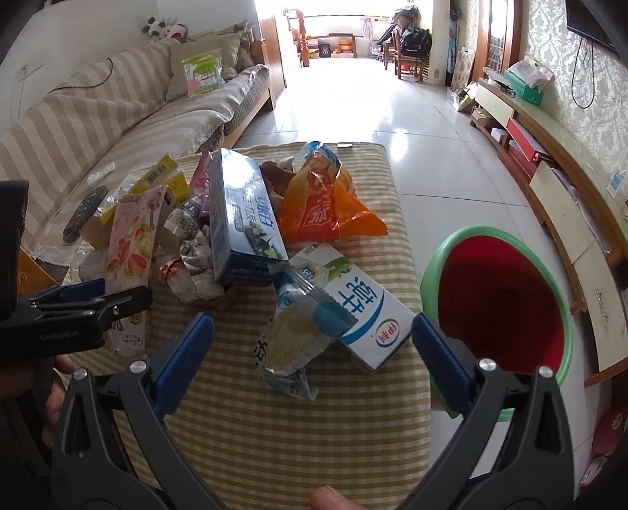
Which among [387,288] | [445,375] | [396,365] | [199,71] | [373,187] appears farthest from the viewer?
[199,71]

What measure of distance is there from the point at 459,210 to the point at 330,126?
925mm

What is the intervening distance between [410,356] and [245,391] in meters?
0.139

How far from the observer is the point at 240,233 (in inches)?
6.52

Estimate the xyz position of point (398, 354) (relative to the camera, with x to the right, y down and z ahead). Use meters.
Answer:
(0.071, 0.089, 0.175)

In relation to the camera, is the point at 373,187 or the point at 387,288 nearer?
the point at 387,288

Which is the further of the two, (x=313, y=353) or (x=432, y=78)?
(x=432, y=78)

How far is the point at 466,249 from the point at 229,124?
1056 mm

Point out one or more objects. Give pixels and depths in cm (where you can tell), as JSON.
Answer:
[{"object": "long blue-grey box", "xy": [240, 212], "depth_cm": 18.0}, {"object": "striped sofa", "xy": [118, 118]}, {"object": "low cabinet", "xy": [550, 188]}, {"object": "striped tablecloth", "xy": [275, 432], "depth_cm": 14.4}, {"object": "orange bag", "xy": [326, 208], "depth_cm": 20.8}]

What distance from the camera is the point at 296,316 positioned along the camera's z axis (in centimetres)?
14.8

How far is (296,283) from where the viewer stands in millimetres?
158

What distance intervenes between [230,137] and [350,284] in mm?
1098

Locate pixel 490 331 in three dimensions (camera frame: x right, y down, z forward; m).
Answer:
(0.296, 0.143, 0.303)

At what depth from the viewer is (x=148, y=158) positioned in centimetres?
58.4

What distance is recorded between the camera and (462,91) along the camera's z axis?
59.41 inches

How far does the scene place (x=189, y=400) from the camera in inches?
6.27

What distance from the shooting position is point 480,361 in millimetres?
63

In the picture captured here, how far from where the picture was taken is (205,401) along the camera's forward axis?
160mm
